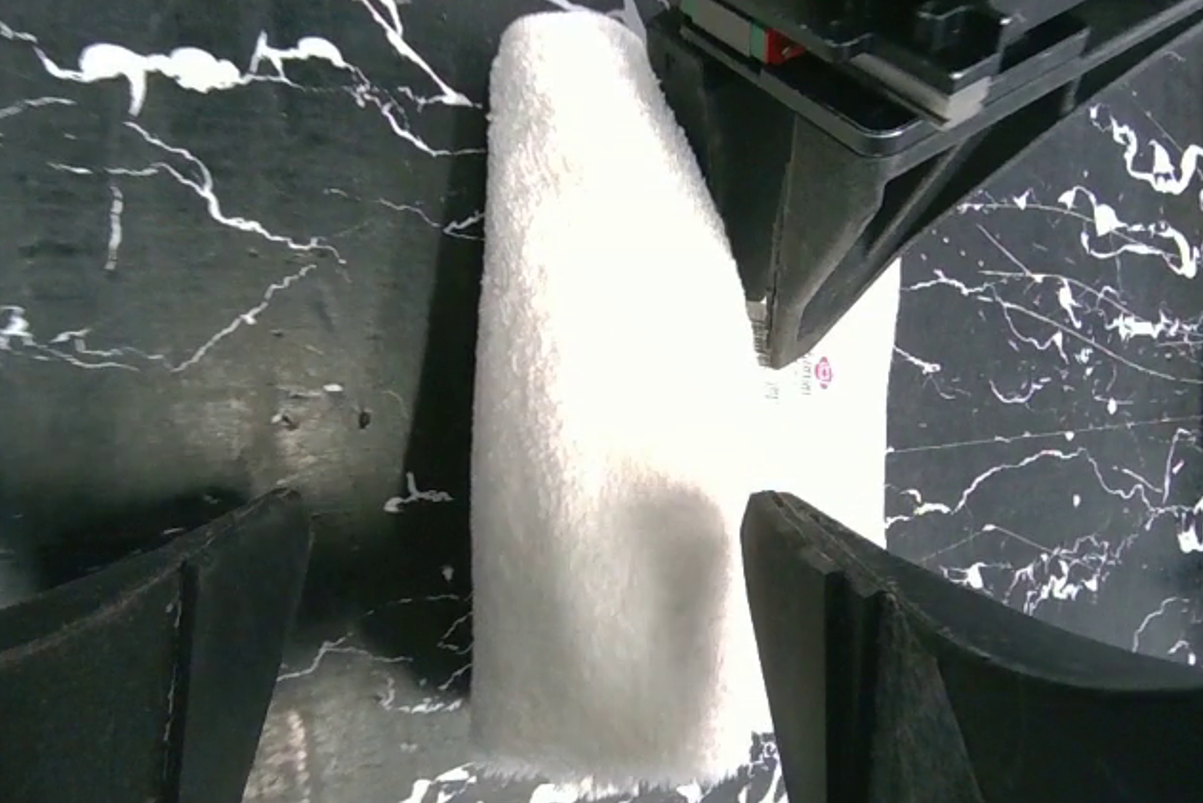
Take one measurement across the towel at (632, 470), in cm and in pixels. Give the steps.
True span ≈ 15.3 cm
Edges: (619, 791), (649, 65)
Span in pixels = sqrt((649 - 619)^2 + (791 - 65)^2) = 727 px
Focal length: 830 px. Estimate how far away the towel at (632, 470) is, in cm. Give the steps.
Distance = focal length * true span / span in pixels = 830 * 15.3 / 727 = 17.5 cm
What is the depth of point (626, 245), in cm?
17.2
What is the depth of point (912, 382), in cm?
28.2
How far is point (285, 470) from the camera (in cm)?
17.6
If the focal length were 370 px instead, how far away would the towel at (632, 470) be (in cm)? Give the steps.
Distance = focal length * true span / span in pixels = 370 * 15.3 / 727 = 7.8 cm
